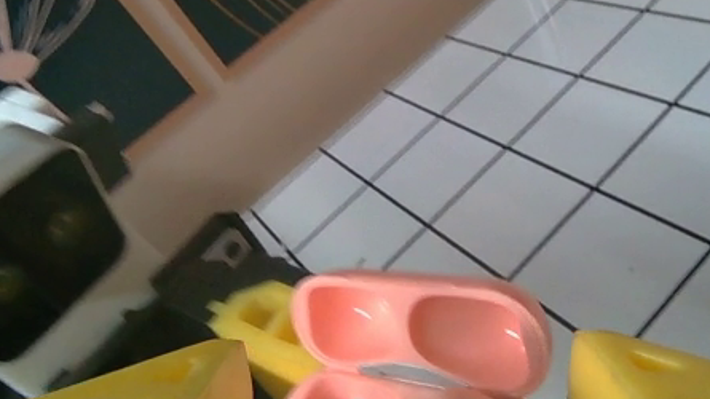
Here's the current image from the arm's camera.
### From the gripper's fingertips, is the lid at column 436, row 329 at most 20 millimetres away in a straight line?
[A] Yes
[B] No
B

### Would the fingertips move past the pink case at column 394, row 337 with the gripper advancing 69 millimetres?
[A] Yes
[B] No
A

### Does the pink case at column 394, row 337 lie more than 40 millimetres from the gripper's line of approach?
[A] No
[B] Yes
A

